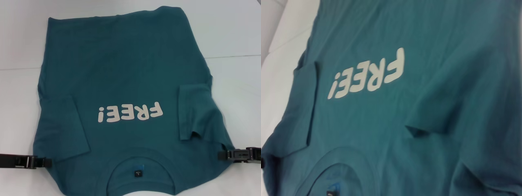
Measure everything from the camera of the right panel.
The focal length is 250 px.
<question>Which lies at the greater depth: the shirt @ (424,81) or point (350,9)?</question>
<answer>Point (350,9).</answer>
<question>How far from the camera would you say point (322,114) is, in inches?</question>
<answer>Around 17.0 inches.</answer>
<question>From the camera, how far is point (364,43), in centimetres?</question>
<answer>Around 42.2 centimetres.</answer>
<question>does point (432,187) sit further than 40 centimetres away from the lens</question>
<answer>No.</answer>
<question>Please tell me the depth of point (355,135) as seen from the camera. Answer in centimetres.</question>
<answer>Around 34.3 centimetres.</answer>
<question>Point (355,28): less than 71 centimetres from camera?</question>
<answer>Yes.</answer>
